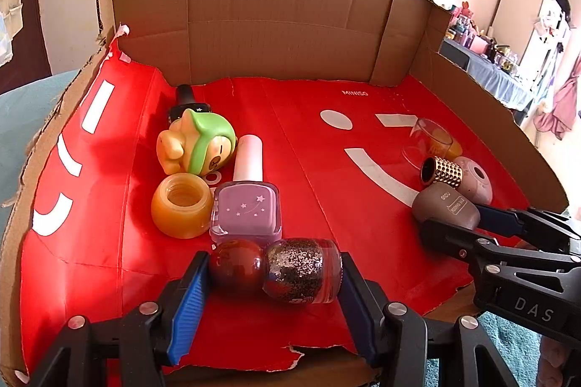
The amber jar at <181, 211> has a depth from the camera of 12.3 cm.
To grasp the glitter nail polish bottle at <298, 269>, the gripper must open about 3.1 cm.
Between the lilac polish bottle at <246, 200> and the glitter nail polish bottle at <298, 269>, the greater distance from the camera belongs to the lilac polish bottle.
